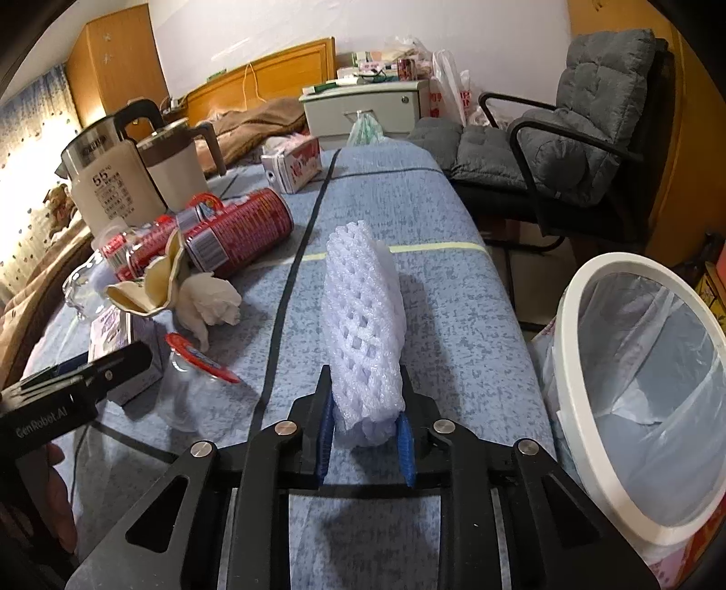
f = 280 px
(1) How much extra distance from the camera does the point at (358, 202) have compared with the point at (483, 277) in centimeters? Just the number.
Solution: 8.4
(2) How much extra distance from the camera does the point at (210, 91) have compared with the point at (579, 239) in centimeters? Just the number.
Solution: 70.9
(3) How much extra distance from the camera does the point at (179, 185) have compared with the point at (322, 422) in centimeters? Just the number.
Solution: 23.7
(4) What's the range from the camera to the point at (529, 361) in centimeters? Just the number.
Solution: 14.0
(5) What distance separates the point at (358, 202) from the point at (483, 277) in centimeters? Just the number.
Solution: 14.6
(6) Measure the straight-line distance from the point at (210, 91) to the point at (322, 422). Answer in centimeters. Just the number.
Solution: 191.2
